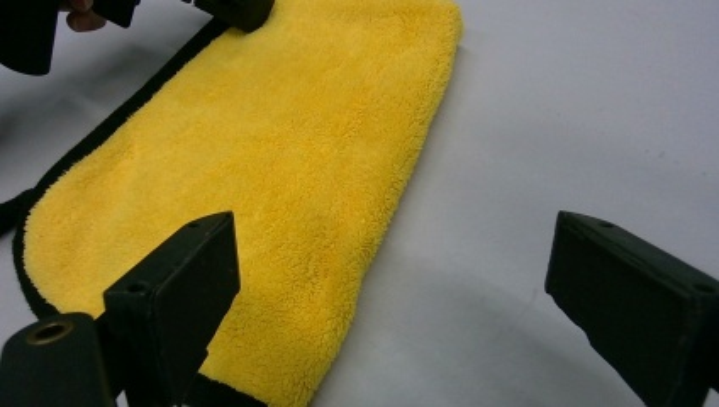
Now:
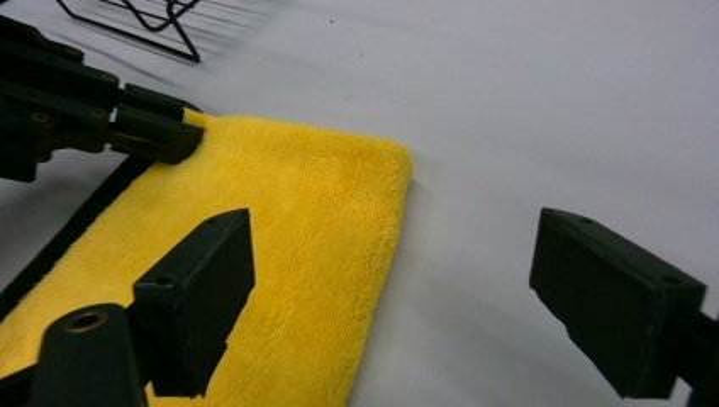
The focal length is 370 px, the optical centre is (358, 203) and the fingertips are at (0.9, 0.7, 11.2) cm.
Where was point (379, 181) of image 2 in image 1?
[435, 30]
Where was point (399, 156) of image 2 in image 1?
[453, 11]
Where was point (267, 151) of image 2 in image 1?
[334, 15]
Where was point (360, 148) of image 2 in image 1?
[419, 5]
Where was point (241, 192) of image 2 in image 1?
[312, 45]
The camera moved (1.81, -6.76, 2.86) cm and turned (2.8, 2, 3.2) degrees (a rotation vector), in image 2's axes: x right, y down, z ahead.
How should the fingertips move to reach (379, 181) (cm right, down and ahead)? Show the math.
Match in image 1: (435, 30)
Lens distortion: small
With the camera's turn undone = (435, 30) rotated by (-2.8, -2, -3.2) degrees = (411, 49)
Disparity in y = 49 - 181 = -132 px
Pixels from centre = 49 - 203 = -154 px
Depth = (focal length * move down - pixels from centre * move ahead) / disparity = (370 * (-6.76) - (-154) * 2.86) / (-132) = (-2501.2 - (-440.44)) / (-132) = -2060.76 / (-132) = 15.6 cm
Right of the camera = (x - centre x) * depth / focal length = (379 - 358) * 15.6 / 370 = 0.9 cm
Down from the camera = (y - centre y) * depth / focal length = (181 - 203) * 15.6 / 370 = -0.9 cm
From the fingertips = (right, down, depth) - fingertips = (0.9, -0.9, 15.6) - (0.9, 0.7, 11.2) = (0.0, -1.6, 4.4) cm
Would the fingertips close on that exact spot? no
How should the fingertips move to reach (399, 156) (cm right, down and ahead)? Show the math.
Match in image 1: (453, 11)
Lens distortion: small
With the camera's turn undone = (453, 11) rotated by (-2.8, -2, -3.2) degrees = (427, 30)
Disparity in y = 30 - 156 = -126 px
Pixels from centre = 30 - 203 = -173 px
Depth = (focal length * move down - pixels from centre * move ahead) / disparity = (370 * (-6.76) - (-173) * 2.86) / (-126) = (-2501.2 - (-494.78)) / (-126) = -2006.42 / (-126) = 15.9 cm
Right of the camera = (x - centre x) * depth / focal length = (399 - 358) * 15.9 / 370 = 1.8 cm
Down from the camera = (y - centre y) * depth / focal length = (156 - 203) * 15.9 / 370 = -2.0 cm
From the fingertips = (right, down, depth) - fingertips = (1.8, -2.0, 15.9) - (0.9, 0.7, 11.2) = (0.9, -2.7, 4.7) cm
Would the fingertips close on that exact spot? no
